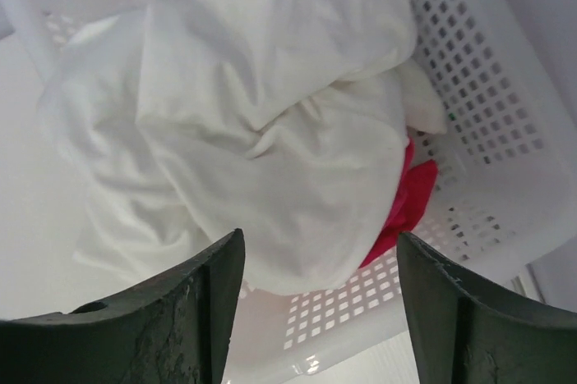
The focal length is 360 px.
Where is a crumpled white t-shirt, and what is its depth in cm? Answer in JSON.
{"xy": [260, 145], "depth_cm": 20.7}
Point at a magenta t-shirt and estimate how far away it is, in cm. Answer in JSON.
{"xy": [407, 201], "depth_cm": 27.9}
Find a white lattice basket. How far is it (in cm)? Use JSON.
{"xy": [516, 154], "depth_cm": 23.4}
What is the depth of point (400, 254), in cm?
14.1
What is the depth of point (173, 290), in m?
0.084
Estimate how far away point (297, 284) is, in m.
0.218
